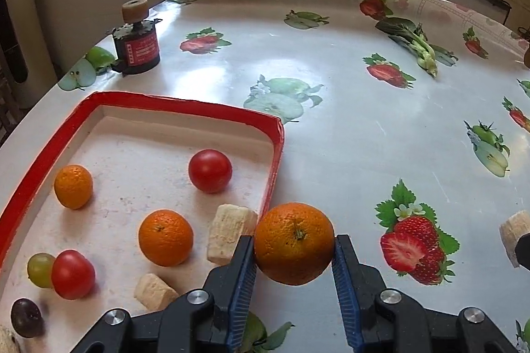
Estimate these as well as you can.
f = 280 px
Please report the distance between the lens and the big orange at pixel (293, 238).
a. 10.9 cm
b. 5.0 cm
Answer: a. 10.9 cm
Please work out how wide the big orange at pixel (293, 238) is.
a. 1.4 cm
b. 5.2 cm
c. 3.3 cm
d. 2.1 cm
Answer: c. 3.3 cm
